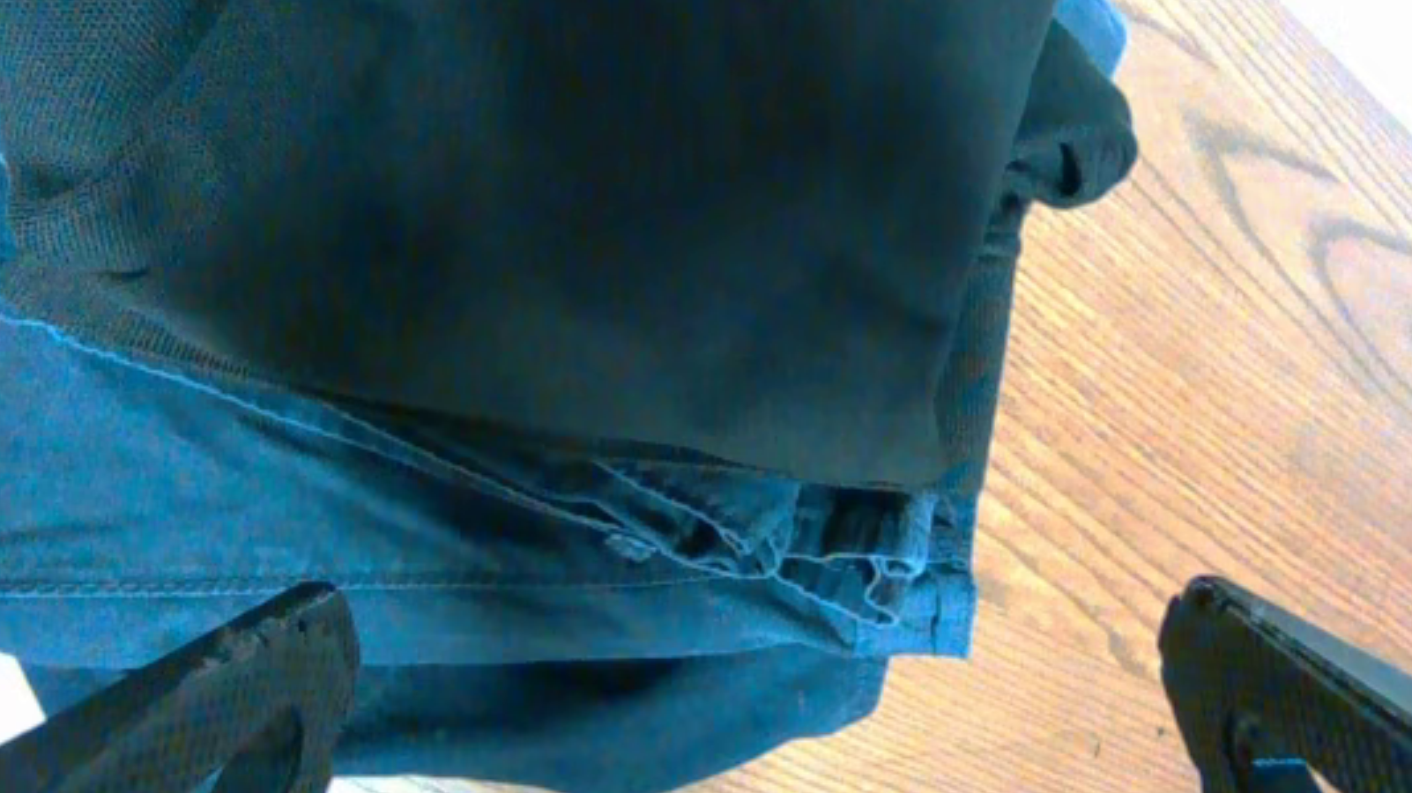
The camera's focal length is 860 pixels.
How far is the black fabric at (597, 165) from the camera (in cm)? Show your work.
Actual size ≈ 22.2 cm
Edge pixels: (14, 165), (1125, 165)
Apparent size = 1125 - 14 = 1111 px
Distance = focal length × actual size / apparent size = 860 × 22.2 / 1111 = 17.2 cm
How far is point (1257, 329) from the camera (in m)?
0.431
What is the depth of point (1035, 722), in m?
0.360
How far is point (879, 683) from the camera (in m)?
0.283
